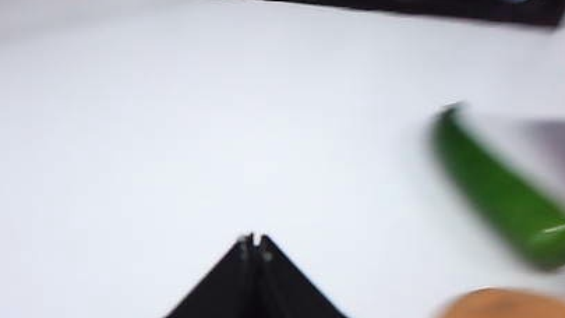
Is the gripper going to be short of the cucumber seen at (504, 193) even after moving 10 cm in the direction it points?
yes
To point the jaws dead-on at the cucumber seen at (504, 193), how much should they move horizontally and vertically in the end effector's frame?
right by 0.133 m; down by 0.079 m
